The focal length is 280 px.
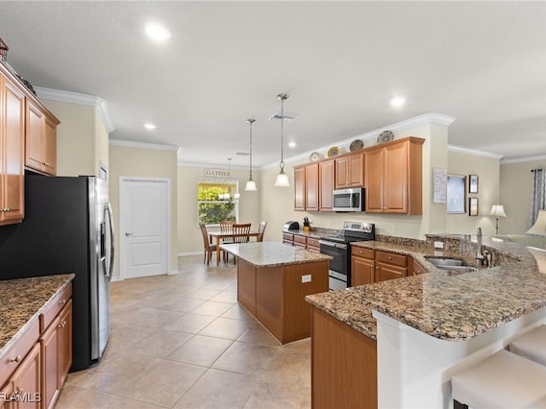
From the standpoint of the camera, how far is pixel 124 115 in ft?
12.5

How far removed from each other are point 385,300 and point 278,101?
2657 mm

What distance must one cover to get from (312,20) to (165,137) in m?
3.89

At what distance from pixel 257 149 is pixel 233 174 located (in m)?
2.69

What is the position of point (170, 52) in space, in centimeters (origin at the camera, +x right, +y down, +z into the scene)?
(-80, -119, 222)

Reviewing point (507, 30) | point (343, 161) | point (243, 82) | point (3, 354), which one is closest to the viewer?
point (3, 354)

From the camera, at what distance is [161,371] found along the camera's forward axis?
2427 mm

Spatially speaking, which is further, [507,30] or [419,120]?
[419,120]

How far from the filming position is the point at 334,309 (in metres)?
1.33

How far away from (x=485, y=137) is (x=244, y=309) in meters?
4.89

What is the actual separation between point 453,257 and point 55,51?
411 centimetres

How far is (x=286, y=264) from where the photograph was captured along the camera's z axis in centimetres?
289

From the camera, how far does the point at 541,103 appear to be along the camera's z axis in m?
3.11

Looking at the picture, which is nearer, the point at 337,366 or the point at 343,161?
the point at 337,366

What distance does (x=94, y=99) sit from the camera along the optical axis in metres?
3.17

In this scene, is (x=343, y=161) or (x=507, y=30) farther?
(x=343, y=161)

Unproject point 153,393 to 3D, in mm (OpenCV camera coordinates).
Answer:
(-901, 1430, 2148)

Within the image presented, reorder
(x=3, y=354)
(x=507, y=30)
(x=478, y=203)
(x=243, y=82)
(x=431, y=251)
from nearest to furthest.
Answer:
(x=3, y=354) → (x=507, y=30) → (x=243, y=82) → (x=431, y=251) → (x=478, y=203)

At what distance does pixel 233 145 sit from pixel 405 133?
126 inches

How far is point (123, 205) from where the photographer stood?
5.29m

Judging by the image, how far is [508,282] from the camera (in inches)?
49.0

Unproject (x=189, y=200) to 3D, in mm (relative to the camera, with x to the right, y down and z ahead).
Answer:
(-2330, -116, 7980)

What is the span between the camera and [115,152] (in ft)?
17.2
